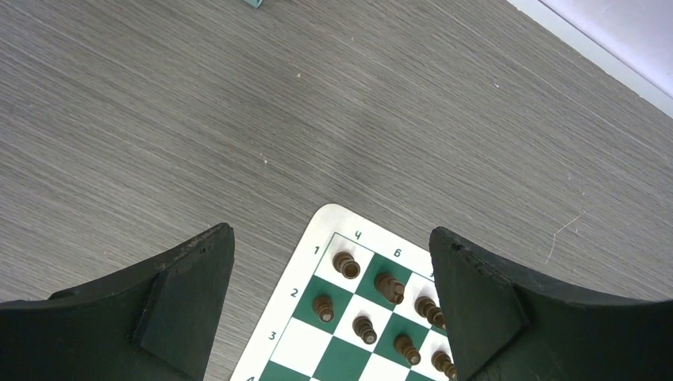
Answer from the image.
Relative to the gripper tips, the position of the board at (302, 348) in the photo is lower.
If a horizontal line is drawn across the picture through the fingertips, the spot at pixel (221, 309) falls below it.
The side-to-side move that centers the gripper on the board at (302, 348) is 0.024 metres left.
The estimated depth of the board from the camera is 0.270 metres.
